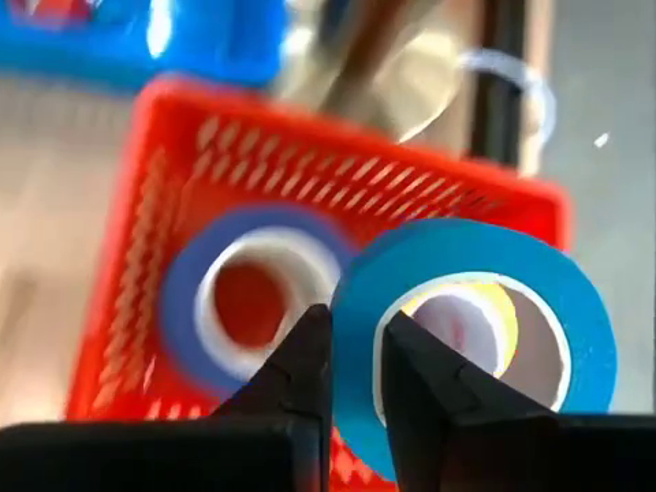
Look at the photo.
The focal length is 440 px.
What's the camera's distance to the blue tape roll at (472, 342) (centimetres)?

The depth is 11.5cm.

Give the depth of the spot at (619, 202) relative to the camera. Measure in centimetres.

143.8cm, roughly.

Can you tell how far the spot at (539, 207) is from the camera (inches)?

It's 6.7in away.

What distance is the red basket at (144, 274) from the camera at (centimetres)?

About 14.2cm from the camera.

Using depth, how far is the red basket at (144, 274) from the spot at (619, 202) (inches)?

64.7in or so.

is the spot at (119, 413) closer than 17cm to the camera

Yes

